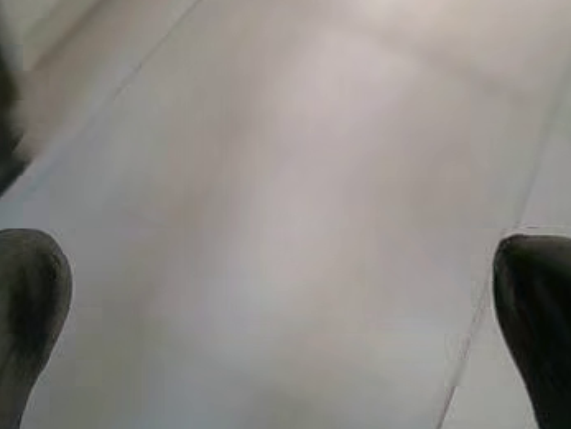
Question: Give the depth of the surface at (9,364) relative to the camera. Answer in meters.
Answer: I'd estimate 0.080m.

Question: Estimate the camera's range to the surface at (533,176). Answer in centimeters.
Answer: I'd say 91.3cm.

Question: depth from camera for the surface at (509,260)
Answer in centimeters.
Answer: The surface at (509,260) sits about 9.9cm away.

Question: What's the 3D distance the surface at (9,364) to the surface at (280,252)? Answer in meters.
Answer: Roughly 0.778m.

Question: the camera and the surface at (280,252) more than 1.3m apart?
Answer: no

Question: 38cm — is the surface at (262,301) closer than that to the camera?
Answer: no

